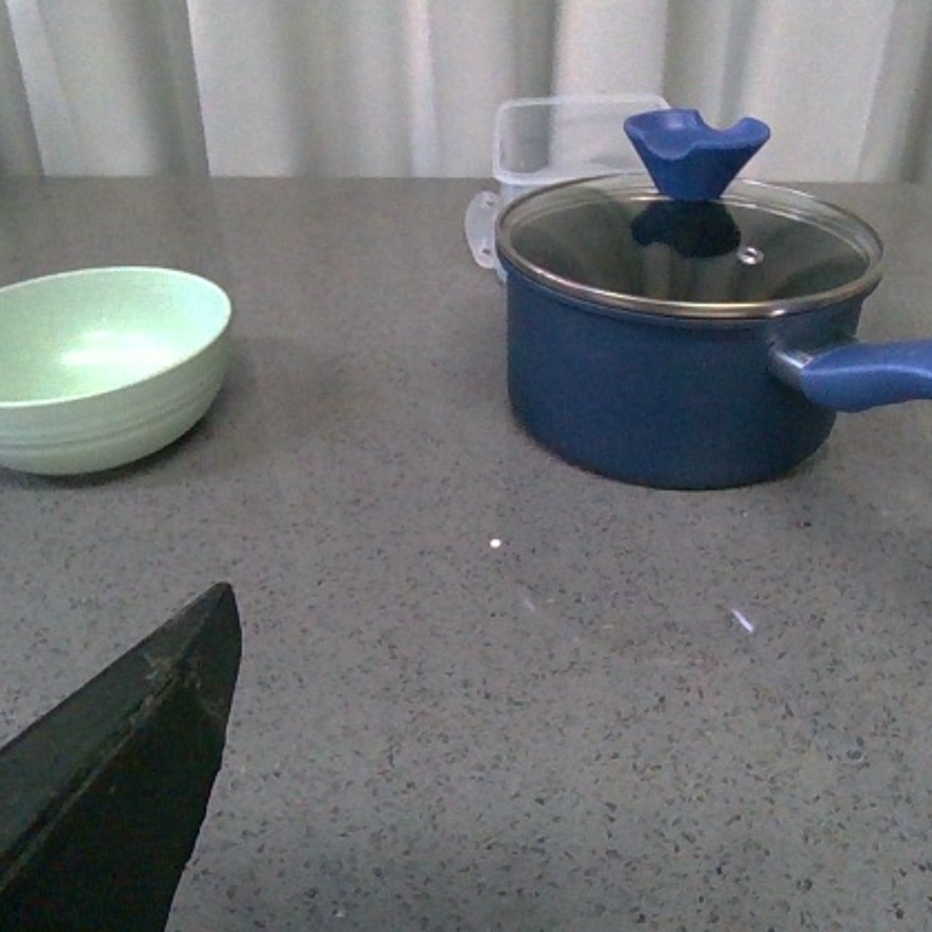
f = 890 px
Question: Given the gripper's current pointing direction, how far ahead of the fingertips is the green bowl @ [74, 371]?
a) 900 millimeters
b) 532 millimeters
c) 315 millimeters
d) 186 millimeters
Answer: c) 315 millimeters

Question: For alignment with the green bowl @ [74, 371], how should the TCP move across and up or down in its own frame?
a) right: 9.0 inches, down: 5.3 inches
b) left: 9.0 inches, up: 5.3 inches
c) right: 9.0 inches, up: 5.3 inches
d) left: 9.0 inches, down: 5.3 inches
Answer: d) left: 9.0 inches, down: 5.3 inches

